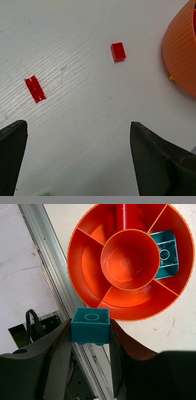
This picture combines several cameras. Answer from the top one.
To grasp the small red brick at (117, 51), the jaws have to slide right.
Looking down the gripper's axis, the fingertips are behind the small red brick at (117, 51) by 173mm.
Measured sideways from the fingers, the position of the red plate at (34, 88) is 63mm left.
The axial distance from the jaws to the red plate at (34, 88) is 116mm.
